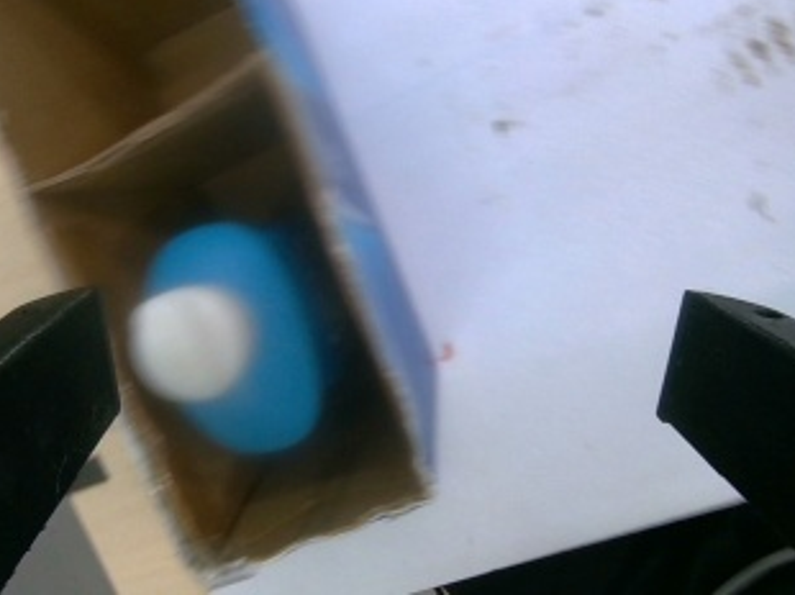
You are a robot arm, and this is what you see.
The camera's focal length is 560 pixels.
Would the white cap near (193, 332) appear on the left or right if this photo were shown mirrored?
right
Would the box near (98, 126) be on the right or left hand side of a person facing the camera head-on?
right
